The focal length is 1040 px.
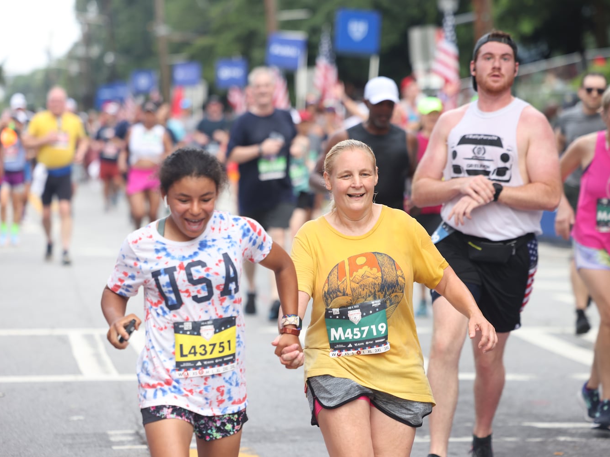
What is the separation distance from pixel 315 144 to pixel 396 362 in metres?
13.4

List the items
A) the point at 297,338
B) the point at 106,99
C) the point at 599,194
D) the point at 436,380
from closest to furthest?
the point at 297,338 → the point at 436,380 → the point at 599,194 → the point at 106,99

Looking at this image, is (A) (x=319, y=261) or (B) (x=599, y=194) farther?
(B) (x=599, y=194)

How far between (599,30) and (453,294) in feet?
113

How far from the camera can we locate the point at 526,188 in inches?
206

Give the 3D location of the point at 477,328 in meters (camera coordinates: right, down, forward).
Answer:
(0.69, 0.40, 4.13)

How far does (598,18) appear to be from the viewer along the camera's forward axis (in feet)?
119

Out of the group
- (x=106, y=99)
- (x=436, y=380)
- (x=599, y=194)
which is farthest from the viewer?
(x=106, y=99)

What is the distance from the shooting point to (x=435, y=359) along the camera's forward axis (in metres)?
5.17

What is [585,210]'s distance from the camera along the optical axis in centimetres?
652

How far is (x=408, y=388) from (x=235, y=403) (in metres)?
0.69

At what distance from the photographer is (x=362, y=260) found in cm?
417

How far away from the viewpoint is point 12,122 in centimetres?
1773

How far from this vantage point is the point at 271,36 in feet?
95.5

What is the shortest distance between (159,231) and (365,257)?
2.71 feet

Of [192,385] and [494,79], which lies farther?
[494,79]

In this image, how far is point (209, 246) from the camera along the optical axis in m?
4.12

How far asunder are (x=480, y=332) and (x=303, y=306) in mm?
883

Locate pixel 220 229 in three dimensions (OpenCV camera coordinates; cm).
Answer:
(-34, 0, 419)

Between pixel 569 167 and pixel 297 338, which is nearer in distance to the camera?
pixel 297 338

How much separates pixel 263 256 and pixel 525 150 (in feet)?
5.72

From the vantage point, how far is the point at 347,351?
13.6 ft

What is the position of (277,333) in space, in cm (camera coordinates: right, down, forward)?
(-24, 90, 895)
